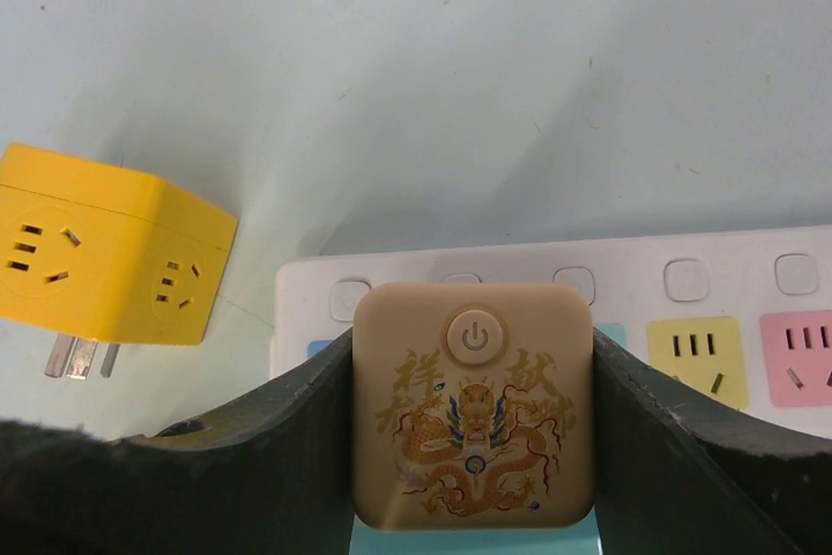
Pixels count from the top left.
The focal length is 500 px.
**Question:** Which way, leftward or rightward in the camera's view, must the white power strip at (799, 320) be slid to knock into the round power button at (475, 334)?
**Answer:** Leftward.

**Question:** If image x increased to the left instead, would the x of the round power button at (475, 334) minus the x of the white power strip at (799, 320) be negative or positive?
**Answer:** Positive.

